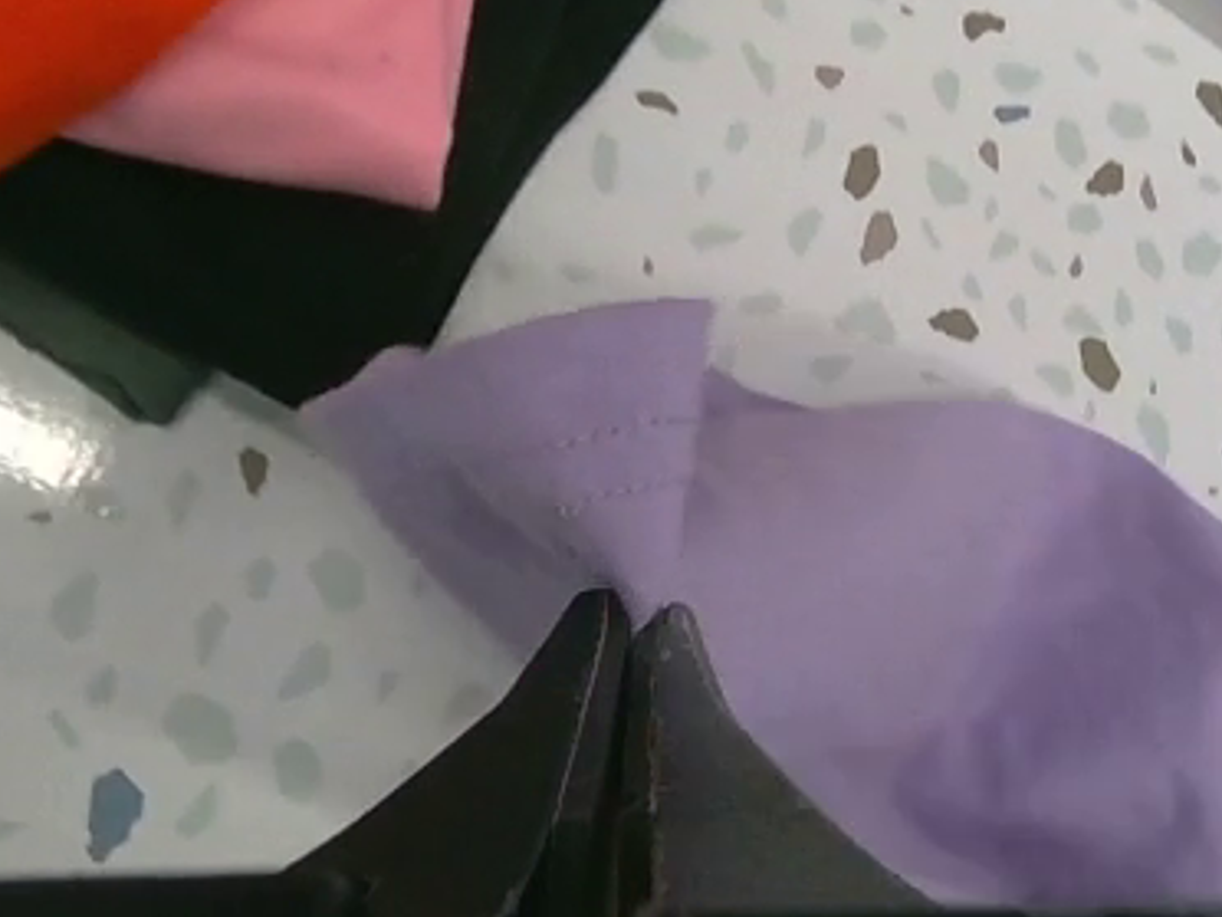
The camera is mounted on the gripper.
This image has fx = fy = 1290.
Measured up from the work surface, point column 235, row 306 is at 1.5 in.
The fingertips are 8.5 in off the work surface.
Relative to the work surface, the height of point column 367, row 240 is 1.5 in.
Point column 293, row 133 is 2.6 in above the work surface.
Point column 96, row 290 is 1.0 in above the work surface.
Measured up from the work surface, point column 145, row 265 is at 1.5 in.
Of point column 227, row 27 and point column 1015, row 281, point column 1015, row 281 is lower.
